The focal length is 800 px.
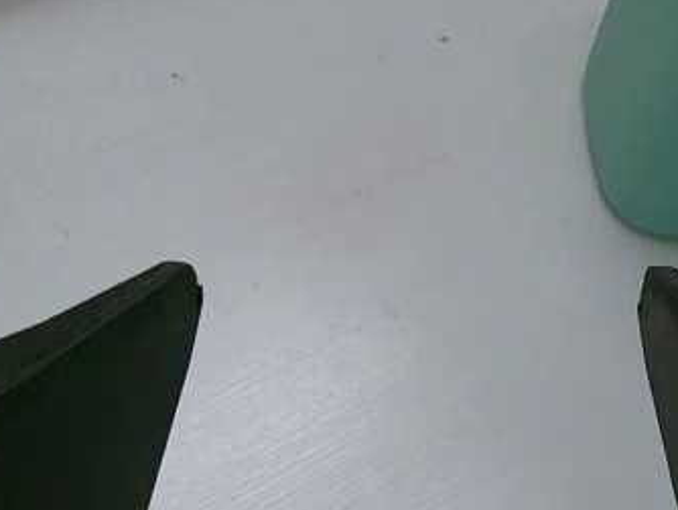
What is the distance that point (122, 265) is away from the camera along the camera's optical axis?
52.1 centimetres

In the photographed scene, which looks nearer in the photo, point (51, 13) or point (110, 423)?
point (110, 423)

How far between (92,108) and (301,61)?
150 millimetres

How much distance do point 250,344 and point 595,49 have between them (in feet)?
1.032

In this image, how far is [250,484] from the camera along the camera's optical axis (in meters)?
0.466

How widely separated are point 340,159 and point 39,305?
0.210 m

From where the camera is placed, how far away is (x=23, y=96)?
0.574 m

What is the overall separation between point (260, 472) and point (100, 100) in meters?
0.282

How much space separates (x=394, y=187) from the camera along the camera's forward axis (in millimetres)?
552

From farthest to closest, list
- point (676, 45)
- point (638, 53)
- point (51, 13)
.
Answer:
point (51, 13) → point (638, 53) → point (676, 45)

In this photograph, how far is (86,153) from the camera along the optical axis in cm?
55.6

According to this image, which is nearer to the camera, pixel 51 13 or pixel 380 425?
pixel 380 425

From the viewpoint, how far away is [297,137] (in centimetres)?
56.8

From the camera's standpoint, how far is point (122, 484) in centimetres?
12.7

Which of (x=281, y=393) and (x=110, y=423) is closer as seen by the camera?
(x=110, y=423)

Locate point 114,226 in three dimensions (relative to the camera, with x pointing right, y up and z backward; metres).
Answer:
(-0.142, 0.019, -0.532)

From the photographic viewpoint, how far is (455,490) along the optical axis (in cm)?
46.6

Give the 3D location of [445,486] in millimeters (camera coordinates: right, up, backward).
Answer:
(62, -133, -467)

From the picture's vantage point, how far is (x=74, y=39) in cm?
59.8

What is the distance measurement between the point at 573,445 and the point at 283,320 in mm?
194

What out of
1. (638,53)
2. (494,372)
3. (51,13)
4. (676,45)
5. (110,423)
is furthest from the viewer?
(51,13)

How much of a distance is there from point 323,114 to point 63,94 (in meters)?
0.180

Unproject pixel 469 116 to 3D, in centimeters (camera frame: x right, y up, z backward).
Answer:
(9.8, 10.3, -58.2)
